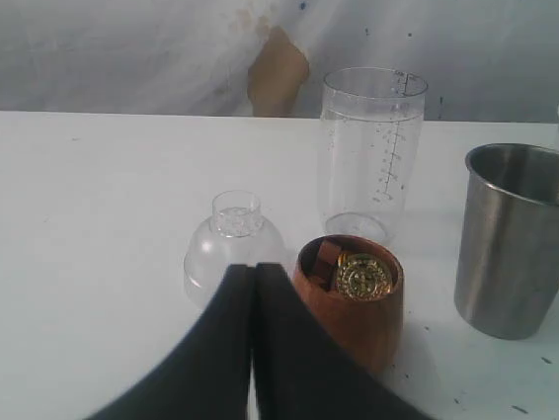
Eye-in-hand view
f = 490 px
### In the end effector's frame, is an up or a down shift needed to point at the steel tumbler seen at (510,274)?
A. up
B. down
B

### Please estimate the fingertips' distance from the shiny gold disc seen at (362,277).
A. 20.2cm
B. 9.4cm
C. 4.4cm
A

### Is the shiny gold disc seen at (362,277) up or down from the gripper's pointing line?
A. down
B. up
A

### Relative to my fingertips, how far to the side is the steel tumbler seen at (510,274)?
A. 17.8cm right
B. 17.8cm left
A

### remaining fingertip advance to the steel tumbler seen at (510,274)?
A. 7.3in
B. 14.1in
A

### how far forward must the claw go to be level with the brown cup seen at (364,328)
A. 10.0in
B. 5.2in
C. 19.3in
B

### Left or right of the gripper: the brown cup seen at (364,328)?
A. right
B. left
A

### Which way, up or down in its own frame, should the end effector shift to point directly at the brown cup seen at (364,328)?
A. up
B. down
B

